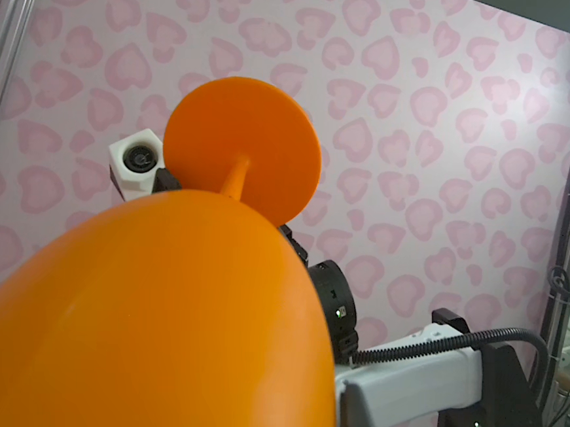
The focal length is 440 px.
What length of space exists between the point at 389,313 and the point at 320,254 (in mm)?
164

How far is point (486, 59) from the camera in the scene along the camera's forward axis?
77.5 centimetres

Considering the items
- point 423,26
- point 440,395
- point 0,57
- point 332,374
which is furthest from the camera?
point 423,26

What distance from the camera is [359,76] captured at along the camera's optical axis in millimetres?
770

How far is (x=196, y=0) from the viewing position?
0.738 m

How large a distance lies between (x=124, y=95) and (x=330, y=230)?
1.347 ft

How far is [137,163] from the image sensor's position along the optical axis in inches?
12.03

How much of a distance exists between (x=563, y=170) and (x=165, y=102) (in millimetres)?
746

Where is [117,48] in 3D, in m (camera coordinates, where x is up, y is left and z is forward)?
(0.257, 0.274, 0.737)

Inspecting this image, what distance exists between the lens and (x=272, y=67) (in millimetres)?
759

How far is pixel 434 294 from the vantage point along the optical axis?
809 mm

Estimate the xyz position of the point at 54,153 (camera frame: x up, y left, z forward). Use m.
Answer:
(0.095, 0.367, 0.748)

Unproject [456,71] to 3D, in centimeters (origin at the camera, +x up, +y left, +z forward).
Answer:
(25.0, -32.4, 77.6)

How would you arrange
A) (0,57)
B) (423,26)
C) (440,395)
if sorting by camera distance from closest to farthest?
1. (440,395)
2. (0,57)
3. (423,26)

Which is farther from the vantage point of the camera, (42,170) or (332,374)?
(42,170)

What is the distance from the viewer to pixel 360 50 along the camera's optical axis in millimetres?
766

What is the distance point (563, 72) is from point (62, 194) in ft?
3.029

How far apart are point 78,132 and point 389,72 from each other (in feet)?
1.764

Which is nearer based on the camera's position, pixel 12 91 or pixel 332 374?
pixel 332 374

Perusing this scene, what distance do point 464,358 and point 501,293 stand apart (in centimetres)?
48.7

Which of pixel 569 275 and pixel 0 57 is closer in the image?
pixel 0 57

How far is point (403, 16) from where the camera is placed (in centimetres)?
76.3

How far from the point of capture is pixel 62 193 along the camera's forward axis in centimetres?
75.6
